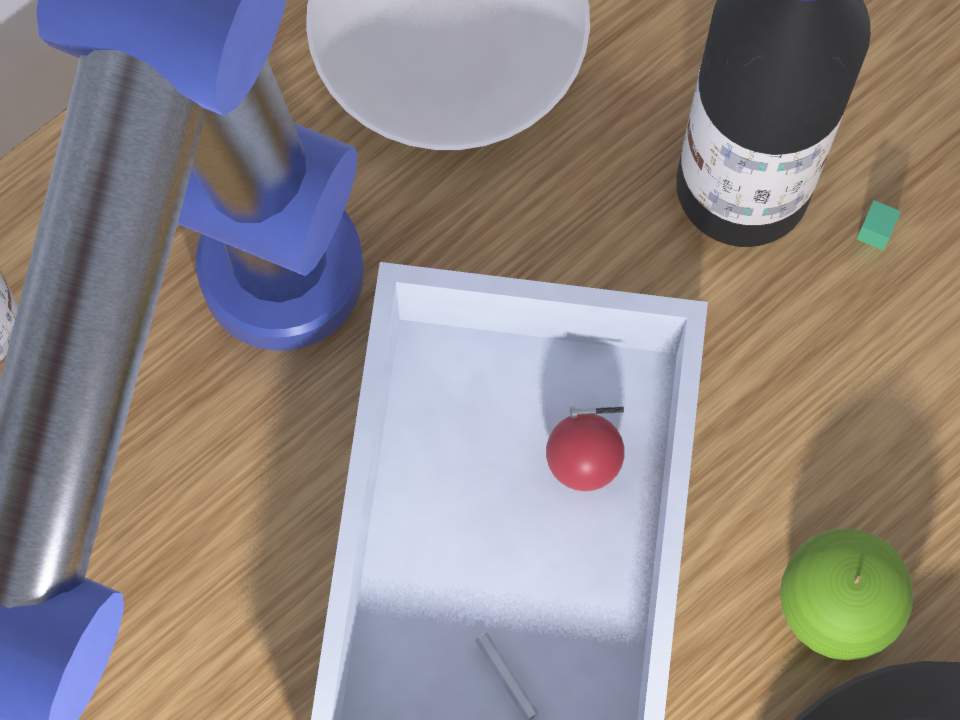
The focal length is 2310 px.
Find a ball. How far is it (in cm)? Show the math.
Position in the image: (585, 452)
Edge pixels: (546, 456), (623, 450)
Apparent span = sqrt((623 - 546)**2 + (456 - 450)**2) = 77 px
Physical span ~ 4.7 cm
Distance = focal length * physical span / apparent span = 2310 * 4.7 / 77 = 141.0 cm
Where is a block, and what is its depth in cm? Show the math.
Position in the image: (878, 225)
Edge pixels: (870, 244), (886, 206)
Apparent span = sqrt((886 - 870)**2 + (244 - 206)**2) = 41 px
Physical span ~ 2.6 cm
Distance = focal length * physical span / apparent span = 2310 * 2.6 / 41 = 146.5 cm
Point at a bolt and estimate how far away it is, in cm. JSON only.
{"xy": [594, 411], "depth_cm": 140.3}
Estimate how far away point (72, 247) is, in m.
1.021
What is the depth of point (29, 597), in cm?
106.2
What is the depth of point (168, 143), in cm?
101.5
